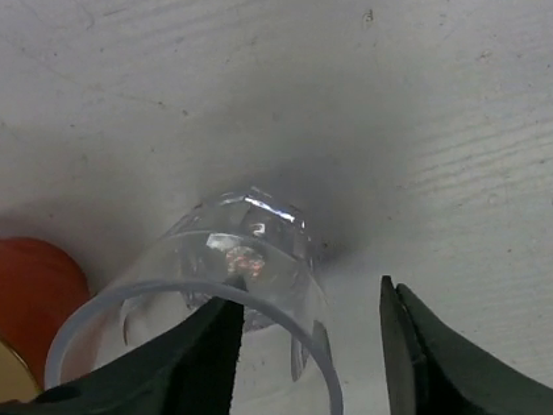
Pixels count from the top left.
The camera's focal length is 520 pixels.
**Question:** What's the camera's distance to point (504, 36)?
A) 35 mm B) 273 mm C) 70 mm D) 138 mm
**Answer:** D

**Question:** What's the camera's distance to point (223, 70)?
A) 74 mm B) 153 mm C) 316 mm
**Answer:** B

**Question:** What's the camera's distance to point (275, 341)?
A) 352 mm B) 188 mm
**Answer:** B

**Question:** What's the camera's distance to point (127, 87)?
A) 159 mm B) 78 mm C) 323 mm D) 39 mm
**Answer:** A

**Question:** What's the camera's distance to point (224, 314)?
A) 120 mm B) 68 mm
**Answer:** A

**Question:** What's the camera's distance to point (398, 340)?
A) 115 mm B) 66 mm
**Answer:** A

